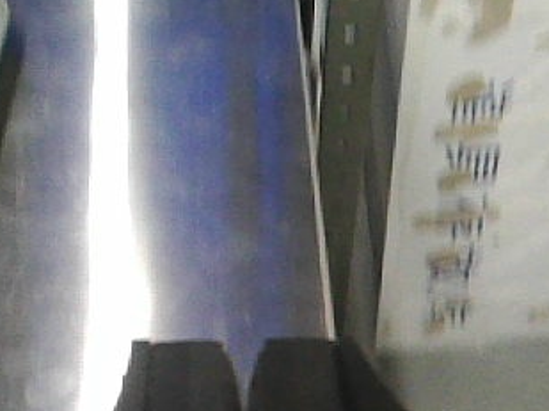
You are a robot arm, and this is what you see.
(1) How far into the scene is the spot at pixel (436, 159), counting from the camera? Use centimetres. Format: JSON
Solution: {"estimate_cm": 101.7}
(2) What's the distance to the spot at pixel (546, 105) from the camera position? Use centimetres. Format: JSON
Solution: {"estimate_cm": 97.3}
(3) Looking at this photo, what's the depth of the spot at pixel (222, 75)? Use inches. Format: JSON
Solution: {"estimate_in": 15.4}
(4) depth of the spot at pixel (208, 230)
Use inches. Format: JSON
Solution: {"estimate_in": 12.9}
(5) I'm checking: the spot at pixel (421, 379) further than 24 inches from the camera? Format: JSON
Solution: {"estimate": true}
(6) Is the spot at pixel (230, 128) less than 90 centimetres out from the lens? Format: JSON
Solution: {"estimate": true}
